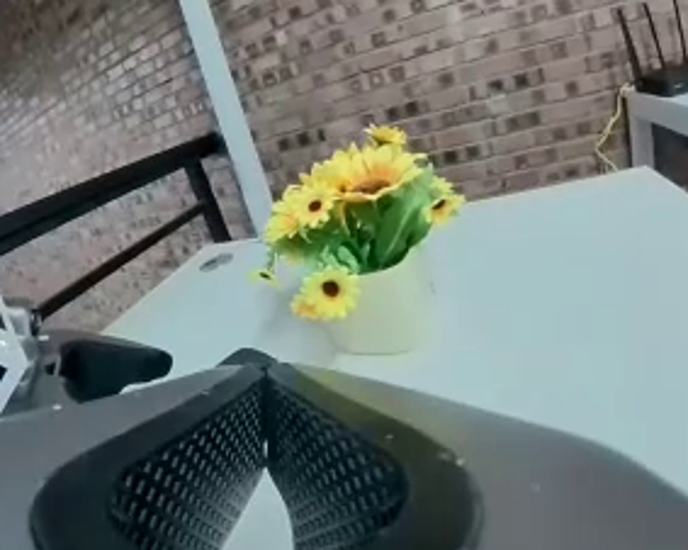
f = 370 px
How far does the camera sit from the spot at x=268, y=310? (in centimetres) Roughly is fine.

approximately 45 centimetres

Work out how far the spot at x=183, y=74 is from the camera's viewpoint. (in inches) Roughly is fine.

approximately 44 inches

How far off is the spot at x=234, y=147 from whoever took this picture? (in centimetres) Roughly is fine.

approximately 109 centimetres

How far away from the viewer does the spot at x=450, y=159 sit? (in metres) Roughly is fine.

approximately 1.12 metres

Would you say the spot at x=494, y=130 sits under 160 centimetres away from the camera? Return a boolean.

true

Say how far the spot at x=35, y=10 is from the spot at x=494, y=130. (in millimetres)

approximately 2049 millimetres

